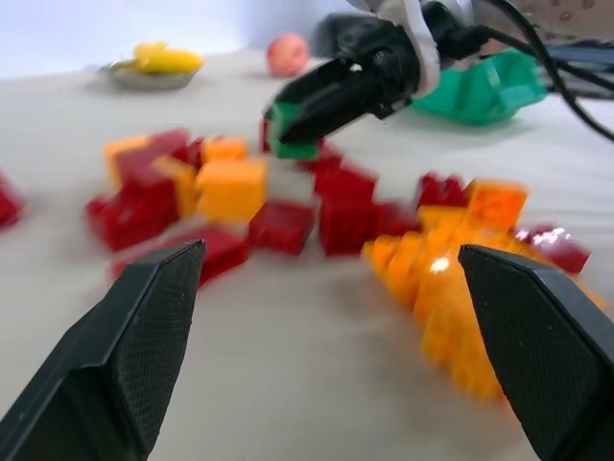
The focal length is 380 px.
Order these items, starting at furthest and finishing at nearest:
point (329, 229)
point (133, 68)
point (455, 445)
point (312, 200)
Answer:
point (133, 68) > point (312, 200) > point (329, 229) > point (455, 445)

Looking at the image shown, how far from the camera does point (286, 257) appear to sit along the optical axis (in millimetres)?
216

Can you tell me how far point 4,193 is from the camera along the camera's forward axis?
0.732ft

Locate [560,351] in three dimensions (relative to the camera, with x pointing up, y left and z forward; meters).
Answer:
(-0.021, -0.044, 0.065)

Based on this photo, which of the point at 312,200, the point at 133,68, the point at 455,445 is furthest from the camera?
the point at 133,68

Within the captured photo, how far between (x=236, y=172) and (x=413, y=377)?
0.162 m

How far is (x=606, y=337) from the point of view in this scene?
0.198ft

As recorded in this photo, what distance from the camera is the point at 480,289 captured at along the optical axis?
0.093m

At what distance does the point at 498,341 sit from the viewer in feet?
0.272

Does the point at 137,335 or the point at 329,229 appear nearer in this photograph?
the point at 137,335

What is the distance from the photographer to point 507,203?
237mm

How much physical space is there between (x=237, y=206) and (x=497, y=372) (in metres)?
0.193

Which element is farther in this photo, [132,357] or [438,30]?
[438,30]

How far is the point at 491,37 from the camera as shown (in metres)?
0.233

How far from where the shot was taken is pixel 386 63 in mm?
232

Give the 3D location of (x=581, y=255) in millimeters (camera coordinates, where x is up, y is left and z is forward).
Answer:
(-13, -148, 201)

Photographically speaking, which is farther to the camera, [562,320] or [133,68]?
[133,68]

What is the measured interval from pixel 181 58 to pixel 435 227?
1.662 feet

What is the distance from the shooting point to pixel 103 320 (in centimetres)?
6.2

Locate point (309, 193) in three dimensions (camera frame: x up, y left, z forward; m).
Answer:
(0.028, -0.002, 0.276)

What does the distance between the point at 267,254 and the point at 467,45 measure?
0.594ft

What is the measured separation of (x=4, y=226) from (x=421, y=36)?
0.280m

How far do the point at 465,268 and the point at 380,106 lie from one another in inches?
6.90
